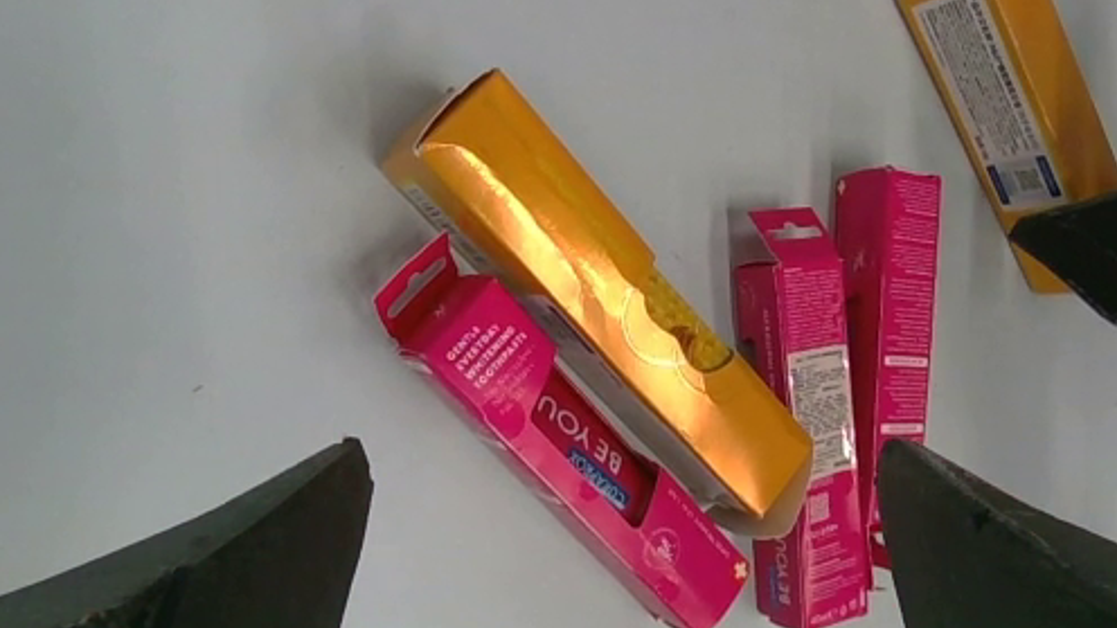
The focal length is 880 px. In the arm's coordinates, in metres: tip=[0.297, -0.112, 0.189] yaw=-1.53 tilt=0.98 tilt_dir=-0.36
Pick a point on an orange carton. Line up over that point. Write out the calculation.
Orange carton: pixel (483, 169)
Going straight down, the gripper lands at: (366, 408)
Offset right in the picture ≈ 0.024 m
Offset up in the picture ≈ 0.075 m
Picture right, in the arm's axes = (cos(yaw), sin(yaw)) = (cos(-1.53), sin(-1.53)) = (0.041, -0.999)
Picture up, in the arm's axes = (-sin(yaw), cos(yaw)) = (0.999, 0.041)
Move = offset right × picture right + offset up × picture up = 0.024 × (0.041, -0.999) + 0.075 × (0.999, 0.041) = (0.076, -0.021) m
Target = tip + move = (0.297, -0.112) + (0.076, -0.021) = (0.373, -0.133) m
Length of the move = √(0.076² + (-0.021)²) = 0.079 m
Lined up before moving (within 0.02 m)? 0.079 ≥ 0.02, so no
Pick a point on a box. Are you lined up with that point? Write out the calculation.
Box: pixel (978, 12)
Going straight down, the gripper lands at: (366, 408)
Offset right in the picture ≈ 0.269 m
Offset up in the picture ≈ 0.174 m
Picture right, in the arm's axes = (cos(yaw), sin(yaw)) = (cos(-1.53), sin(-1.53)) = (0.041, -0.999)
Picture up, in the arm's axes = (-sin(yaw), cos(yaw)) = (0.999, 0.041)
Move = offset right × picture right + offset up × picture up = 0.269 × (0.041, -0.999) + 0.174 × (0.999, 0.041) = (0.185, -0.262) m
Target = tip + move = (0.297, -0.112) + (0.185, -0.262) = (0.482, -0.374) m
Length of the move = √(0.185² + (-0.262)²) = 0.321 m
Lined up (within 0.02 m)? 0.321 ≥ 0.02, so no
